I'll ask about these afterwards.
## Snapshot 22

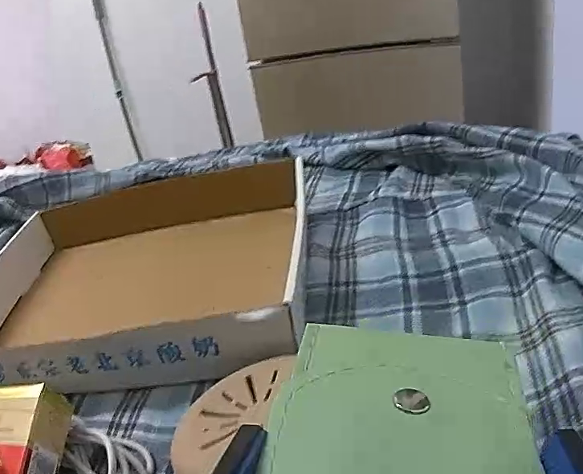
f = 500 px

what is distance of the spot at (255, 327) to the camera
22.2 cm.
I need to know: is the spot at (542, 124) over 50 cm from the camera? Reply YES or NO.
YES.
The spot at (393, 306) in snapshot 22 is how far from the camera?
26.4 cm.
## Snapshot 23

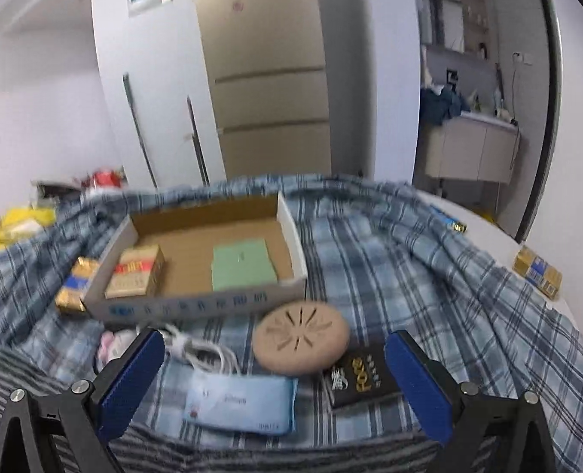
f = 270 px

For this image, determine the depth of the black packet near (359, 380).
16.9 cm.
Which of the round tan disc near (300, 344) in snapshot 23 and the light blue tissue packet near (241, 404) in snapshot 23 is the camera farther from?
The round tan disc.
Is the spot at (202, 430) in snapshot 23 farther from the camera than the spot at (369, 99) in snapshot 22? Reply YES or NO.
NO.
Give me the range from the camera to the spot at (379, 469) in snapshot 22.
10.0 cm.
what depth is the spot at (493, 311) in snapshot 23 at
20.2 cm.
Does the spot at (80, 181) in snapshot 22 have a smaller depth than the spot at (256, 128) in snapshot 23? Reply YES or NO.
YES.
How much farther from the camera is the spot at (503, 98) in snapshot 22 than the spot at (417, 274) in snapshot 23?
130.7 cm.
